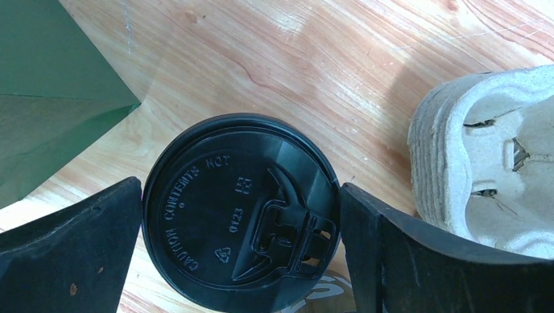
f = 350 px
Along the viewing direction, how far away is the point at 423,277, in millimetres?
74
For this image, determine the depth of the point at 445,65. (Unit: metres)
0.255
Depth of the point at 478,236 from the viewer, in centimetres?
20.5
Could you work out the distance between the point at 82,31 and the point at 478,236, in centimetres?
27.5
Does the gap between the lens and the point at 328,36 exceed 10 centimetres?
Yes
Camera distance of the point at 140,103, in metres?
0.227
